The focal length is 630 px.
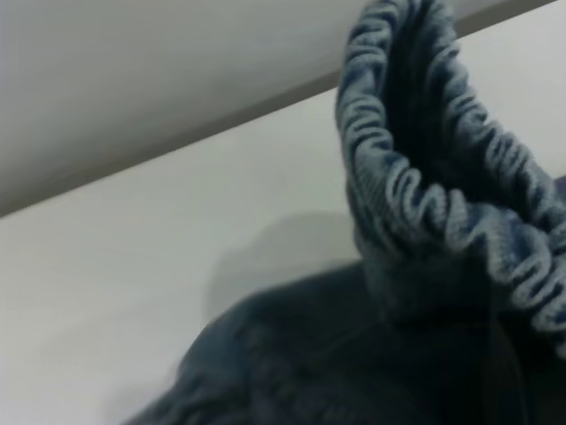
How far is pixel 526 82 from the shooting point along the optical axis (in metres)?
0.475

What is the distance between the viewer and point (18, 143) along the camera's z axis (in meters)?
0.486

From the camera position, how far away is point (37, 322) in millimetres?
381

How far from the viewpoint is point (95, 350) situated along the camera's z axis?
1.219 ft

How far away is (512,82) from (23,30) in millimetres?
346

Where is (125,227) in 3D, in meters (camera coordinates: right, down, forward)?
(-0.101, 0.010, 0.409)

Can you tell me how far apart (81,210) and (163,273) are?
0.070 meters

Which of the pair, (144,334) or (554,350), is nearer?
(554,350)

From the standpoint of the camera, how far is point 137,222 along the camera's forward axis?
16.18 inches

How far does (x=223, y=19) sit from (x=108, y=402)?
0.915ft

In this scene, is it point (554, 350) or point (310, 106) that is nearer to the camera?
point (554, 350)

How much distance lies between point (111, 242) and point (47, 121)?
13.2 cm

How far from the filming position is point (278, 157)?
17.18 inches

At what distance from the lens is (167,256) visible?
39.9 centimetres

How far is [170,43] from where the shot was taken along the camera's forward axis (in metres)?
0.469

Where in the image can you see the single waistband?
(433,198)

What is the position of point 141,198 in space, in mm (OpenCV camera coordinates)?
(-93, -9, 420)
